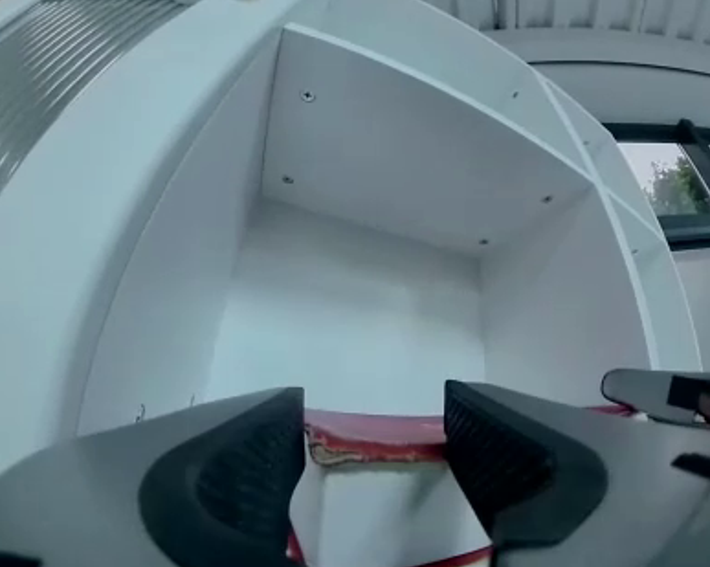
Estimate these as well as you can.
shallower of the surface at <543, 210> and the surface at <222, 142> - The surface at <222, 142>.
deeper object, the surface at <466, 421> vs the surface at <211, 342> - The surface at <211, 342>.
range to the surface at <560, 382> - 29.5cm.
